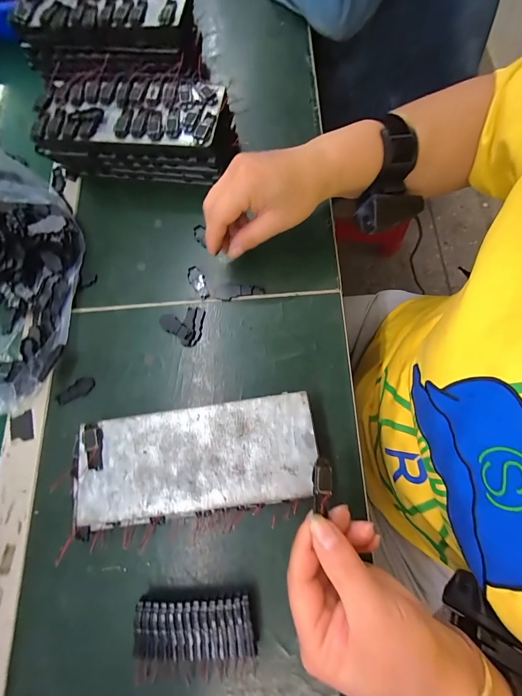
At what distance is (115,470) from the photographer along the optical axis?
0.25m

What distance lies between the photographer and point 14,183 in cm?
33.9

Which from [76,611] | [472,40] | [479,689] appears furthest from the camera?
[472,40]

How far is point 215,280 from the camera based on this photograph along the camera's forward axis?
0.32 m

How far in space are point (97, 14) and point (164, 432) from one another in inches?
17.95

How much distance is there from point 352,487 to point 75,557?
9.55 inches

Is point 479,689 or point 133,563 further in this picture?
point 133,563

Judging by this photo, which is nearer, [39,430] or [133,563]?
[133,563]

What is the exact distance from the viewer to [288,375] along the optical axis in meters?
0.28

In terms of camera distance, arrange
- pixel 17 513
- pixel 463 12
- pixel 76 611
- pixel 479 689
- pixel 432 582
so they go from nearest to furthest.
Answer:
1. pixel 479 689
2. pixel 76 611
3. pixel 17 513
4. pixel 432 582
5. pixel 463 12

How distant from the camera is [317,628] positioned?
0.17 meters

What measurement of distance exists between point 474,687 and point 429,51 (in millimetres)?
876

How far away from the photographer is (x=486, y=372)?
0.685 feet

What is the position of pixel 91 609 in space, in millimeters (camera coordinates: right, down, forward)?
(-137, 212, 251)

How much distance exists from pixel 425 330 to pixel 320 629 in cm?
27.7

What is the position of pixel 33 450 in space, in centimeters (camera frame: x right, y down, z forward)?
(-21.5, 9.7, 29.1)

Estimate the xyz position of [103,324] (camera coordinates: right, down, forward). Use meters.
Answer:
(-0.166, -0.025, 0.321)

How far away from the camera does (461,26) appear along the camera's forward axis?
550 millimetres

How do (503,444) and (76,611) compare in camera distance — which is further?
(76,611)

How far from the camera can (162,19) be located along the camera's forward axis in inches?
12.50

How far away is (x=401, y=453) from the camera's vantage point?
30.1 centimetres

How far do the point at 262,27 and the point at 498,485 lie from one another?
23.82 inches

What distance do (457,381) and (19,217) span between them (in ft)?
1.49
